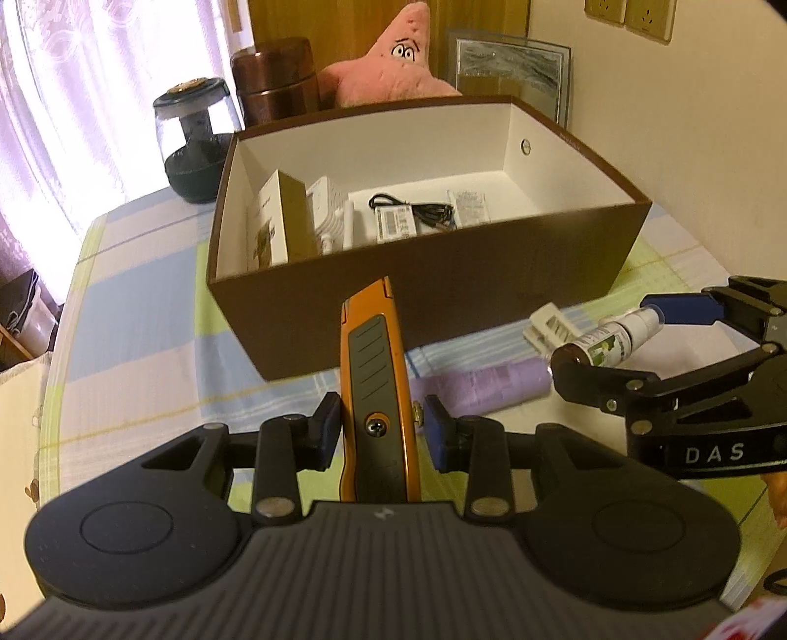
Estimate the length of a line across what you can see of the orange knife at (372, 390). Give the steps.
Real size ≈ 2.9 cm
Edge pixels: (340, 390), (409, 390)
Size in pixels = 409 - 340 = 69 px
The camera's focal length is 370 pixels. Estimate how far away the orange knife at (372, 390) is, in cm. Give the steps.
Depth = focal length × real size / size in pixels = 370 × 2.9 / 69 = 15.6 cm
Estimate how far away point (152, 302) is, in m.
0.344
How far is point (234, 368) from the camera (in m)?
0.294
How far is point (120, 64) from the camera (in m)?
0.798
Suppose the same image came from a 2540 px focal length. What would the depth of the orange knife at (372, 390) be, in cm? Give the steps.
Depth = focal length × real size / size in pixels = 2540 × 2.9 / 69 = 106.8 cm
